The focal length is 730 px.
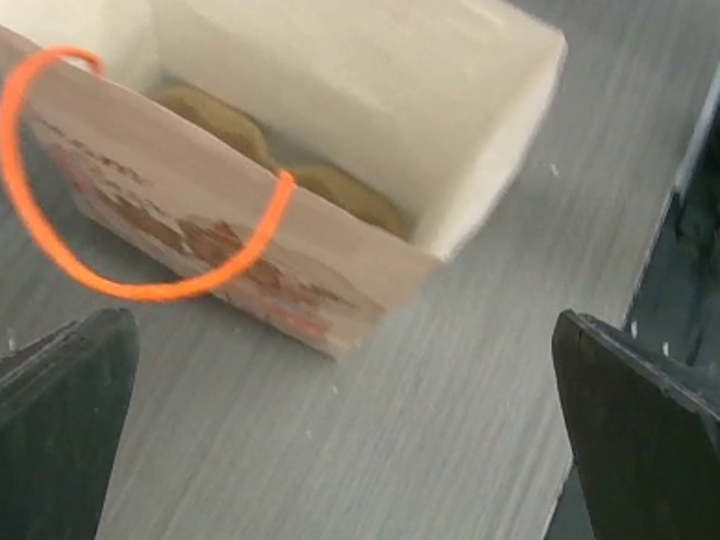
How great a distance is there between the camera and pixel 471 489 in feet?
1.653

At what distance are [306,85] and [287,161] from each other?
11.0 cm

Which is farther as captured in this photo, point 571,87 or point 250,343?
point 571,87

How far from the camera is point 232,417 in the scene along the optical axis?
48.8 cm

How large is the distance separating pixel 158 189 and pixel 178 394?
200mm

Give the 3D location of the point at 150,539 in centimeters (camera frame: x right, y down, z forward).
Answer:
(-13.0, 16.7, 45.9)

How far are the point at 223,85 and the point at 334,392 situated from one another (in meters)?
0.220

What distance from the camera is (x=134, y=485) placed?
1.528 ft

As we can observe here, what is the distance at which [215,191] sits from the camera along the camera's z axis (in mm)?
294

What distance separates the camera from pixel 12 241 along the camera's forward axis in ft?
1.619

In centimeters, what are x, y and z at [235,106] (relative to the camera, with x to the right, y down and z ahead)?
(-8.5, -11.2, 49.3)

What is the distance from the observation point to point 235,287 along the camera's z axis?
0.439 meters

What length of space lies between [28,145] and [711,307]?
0.533 metres

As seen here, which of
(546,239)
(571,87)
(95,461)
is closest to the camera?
(95,461)

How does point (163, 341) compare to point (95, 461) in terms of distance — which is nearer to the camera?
point (95, 461)

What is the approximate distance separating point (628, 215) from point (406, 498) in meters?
0.287

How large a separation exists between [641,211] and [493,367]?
0.187 meters

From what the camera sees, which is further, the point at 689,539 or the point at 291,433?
the point at 291,433

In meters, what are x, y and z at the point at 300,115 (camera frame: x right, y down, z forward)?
(-0.037, -0.098, 0.455)

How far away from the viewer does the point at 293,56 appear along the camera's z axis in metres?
0.398

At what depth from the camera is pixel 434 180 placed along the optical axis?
43.5 cm

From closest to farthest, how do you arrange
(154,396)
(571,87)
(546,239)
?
1. (154,396)
2. (546,239)
3. (571,87)

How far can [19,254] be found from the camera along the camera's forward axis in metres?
0.491
